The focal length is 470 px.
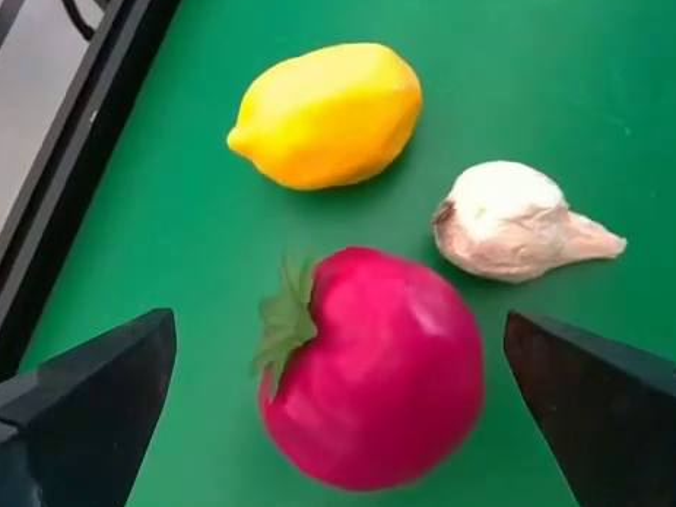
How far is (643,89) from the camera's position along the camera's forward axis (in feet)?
0.622

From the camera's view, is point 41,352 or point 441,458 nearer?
point 441,458

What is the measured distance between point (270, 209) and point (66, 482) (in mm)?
139

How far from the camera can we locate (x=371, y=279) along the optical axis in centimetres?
12.4

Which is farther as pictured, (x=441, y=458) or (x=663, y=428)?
(x=441, y=458)

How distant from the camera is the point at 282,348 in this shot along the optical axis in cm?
12.8

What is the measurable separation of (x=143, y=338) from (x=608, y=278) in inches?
6.27

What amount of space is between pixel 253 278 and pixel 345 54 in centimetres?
8.9

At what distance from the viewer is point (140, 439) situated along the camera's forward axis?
8.7cm

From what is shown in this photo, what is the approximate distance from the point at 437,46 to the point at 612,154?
8.1 centimetres

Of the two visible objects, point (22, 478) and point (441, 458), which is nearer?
point (22, 478)

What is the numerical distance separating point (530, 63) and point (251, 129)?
119 millimetres

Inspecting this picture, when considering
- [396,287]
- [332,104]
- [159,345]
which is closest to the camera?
[159,345]

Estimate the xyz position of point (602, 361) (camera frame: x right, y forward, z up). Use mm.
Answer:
(44, 83, -18)

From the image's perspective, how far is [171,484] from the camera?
0.173 m

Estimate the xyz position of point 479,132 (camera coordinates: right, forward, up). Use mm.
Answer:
(56, 192, 48)

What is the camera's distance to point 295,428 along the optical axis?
0.124m

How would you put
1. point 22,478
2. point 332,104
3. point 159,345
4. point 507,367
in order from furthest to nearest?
point 507,367 → point 332,104 → point 159,345 → point 22,478

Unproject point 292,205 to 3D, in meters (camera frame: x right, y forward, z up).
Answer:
(-0.019, 0.193, 0.020)

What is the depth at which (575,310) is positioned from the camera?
6.83 inches

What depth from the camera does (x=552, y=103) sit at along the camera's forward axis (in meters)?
0.192

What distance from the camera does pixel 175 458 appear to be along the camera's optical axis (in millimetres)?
175

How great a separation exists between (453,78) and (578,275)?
9.2cm
